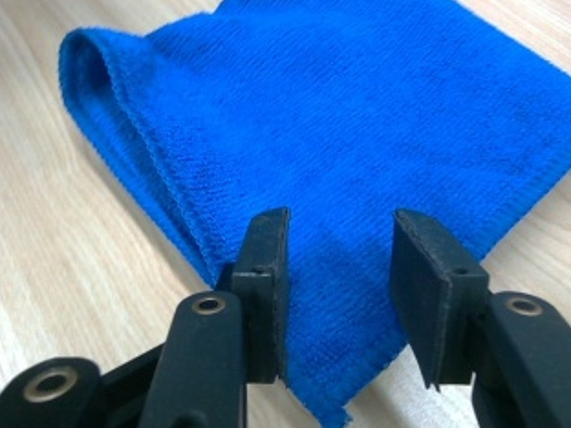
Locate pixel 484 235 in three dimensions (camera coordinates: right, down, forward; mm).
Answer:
(50, 5, 96)

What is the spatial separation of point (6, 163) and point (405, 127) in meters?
0.151

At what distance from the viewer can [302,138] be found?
0.131 metres

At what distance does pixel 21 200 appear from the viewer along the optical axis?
0.151 metres

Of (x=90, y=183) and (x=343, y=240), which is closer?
(x=343, y=240)

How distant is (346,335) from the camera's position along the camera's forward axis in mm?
92

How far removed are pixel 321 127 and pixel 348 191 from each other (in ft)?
0.097

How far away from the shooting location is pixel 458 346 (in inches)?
2.75

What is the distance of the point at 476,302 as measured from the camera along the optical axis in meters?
0.067

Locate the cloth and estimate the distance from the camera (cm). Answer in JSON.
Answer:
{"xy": [359, 116], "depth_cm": 13.4}

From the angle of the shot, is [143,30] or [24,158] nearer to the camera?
[24,158]

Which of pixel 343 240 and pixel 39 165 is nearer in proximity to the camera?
pixel 343 240

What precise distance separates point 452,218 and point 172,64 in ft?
0.373

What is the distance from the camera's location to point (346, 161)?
0.404 feet

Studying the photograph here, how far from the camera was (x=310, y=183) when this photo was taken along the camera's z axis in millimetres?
119

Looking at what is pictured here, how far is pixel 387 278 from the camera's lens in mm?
98

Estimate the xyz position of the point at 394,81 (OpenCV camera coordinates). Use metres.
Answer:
(0.041, -0.049, 0.146)
